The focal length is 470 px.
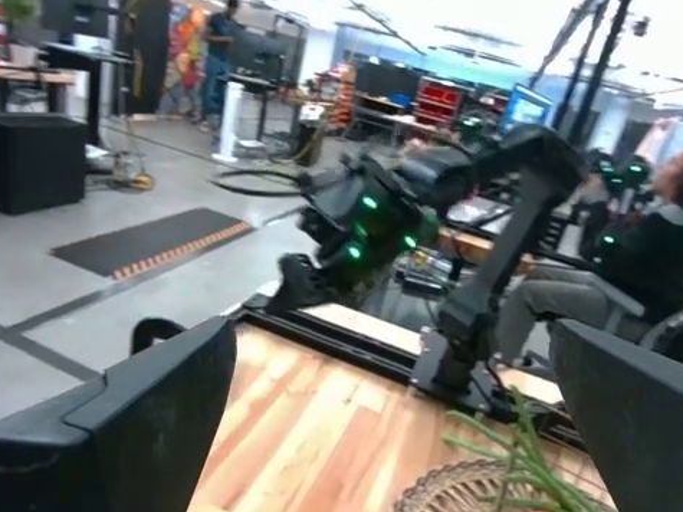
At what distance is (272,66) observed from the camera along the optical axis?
539.2cm

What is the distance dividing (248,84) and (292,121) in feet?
2.190

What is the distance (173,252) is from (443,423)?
8.938ft

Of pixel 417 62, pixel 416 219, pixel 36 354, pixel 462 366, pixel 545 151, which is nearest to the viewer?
pixel 416 219

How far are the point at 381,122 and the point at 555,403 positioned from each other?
483.4cm

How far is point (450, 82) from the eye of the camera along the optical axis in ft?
16.190

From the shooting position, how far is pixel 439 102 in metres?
4.992

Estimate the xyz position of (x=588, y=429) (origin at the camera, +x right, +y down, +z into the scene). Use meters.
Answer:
(0.049, 0.034, 0.090)

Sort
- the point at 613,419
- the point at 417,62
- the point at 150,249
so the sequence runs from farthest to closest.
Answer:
the point at 417,62, the point at 150,249, the point at 613,419

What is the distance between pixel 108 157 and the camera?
4086 mm

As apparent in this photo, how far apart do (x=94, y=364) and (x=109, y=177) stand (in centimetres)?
260.6

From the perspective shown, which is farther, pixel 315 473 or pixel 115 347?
pixel 115 347

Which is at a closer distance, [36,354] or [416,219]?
[416,219]

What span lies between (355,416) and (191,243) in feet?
9.314

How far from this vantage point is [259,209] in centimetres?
432.4

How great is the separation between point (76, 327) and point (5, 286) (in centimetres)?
50.1

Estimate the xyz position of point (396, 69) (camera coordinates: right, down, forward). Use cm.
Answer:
(60.3, -204.2, 509.1)

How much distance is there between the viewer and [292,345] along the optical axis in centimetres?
78.7

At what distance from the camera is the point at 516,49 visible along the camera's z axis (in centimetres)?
474.3

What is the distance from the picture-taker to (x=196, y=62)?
18.089 feet

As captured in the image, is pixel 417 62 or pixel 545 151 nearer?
pixel 545 151

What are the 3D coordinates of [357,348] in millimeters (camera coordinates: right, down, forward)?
(28, 159, 796)

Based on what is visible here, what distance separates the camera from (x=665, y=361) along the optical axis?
7.9cm
